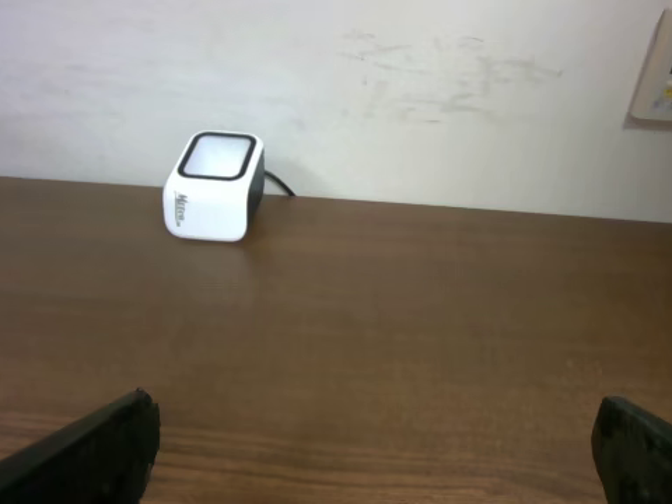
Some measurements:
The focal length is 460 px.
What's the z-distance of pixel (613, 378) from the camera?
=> 0.340m
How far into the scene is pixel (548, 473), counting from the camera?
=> 0.268m
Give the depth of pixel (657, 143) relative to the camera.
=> 0.566m
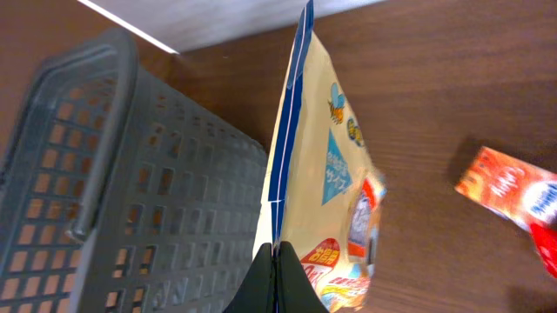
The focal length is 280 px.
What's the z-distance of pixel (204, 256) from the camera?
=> 0.324m
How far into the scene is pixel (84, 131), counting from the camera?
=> 0.437m
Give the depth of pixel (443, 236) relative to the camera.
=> 0.312m
